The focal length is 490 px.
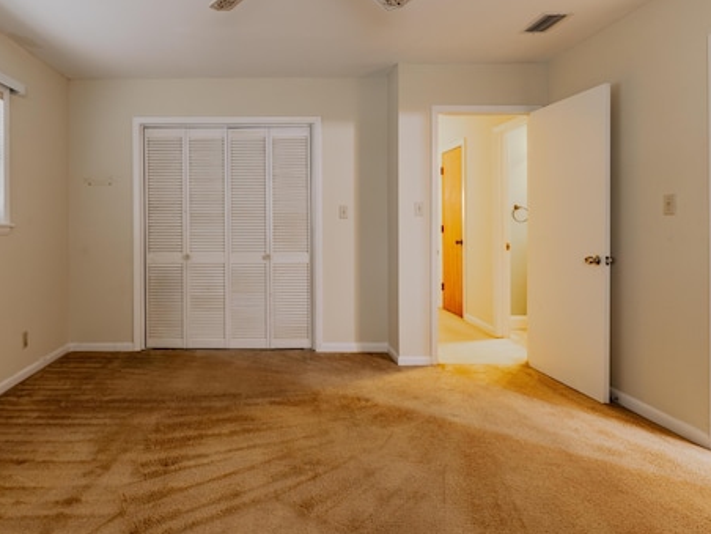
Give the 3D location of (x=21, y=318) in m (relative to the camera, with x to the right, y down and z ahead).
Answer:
(-2.42, 0.37, 3.51)

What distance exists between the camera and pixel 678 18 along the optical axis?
8.59ft

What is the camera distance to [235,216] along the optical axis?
4377mm

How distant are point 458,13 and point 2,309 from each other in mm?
3541

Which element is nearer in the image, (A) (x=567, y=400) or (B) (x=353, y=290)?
(A) (x=567, y=400)

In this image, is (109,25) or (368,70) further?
(368,70)

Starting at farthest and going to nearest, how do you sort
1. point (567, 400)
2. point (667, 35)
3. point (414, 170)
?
point (414, 170) > point (567, 400) > point (667, 35)

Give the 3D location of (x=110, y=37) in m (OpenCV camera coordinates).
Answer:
(-1.67, -1.57, 3.24)

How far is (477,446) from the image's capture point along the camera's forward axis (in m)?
2.53

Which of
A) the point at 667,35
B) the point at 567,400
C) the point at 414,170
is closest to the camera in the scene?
the point at 667,35

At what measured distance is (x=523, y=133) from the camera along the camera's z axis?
18.3 feet

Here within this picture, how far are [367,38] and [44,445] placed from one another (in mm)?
3106

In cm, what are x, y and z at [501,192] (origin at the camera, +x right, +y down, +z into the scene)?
(154, -79, 515)

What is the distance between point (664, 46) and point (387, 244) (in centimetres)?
239

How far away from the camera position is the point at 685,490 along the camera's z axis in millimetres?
2120

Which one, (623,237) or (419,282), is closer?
(623,237)

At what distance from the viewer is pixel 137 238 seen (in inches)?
168

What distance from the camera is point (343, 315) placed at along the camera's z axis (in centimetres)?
436

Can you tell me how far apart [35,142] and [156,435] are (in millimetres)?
2537

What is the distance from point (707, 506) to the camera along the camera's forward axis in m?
2.00

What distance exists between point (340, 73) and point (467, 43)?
116 cm

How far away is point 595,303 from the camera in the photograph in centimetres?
318

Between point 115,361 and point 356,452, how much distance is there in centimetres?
255
